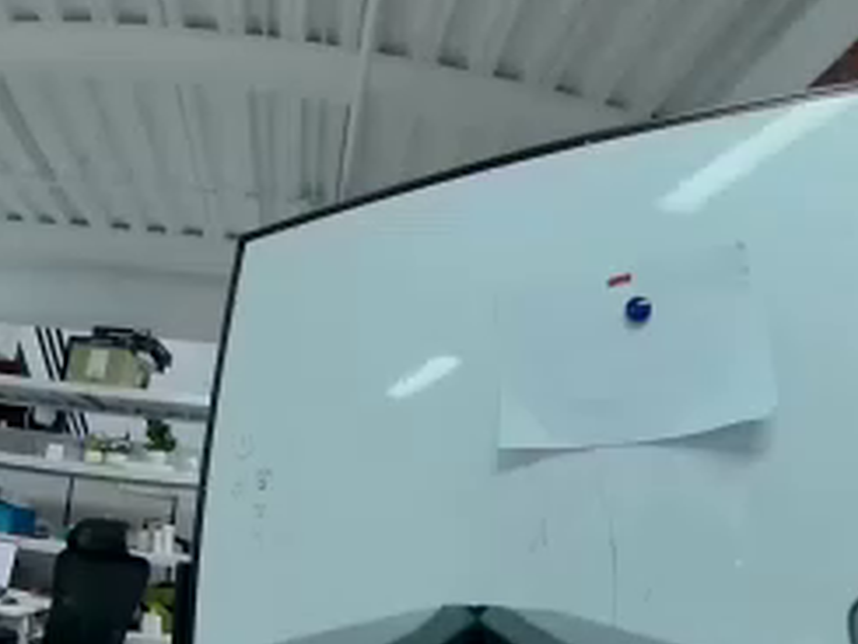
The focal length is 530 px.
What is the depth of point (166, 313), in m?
3.099
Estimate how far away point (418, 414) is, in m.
0.625
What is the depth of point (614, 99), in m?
2.087
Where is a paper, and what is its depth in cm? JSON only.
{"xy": [635, 362], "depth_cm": 54.3}
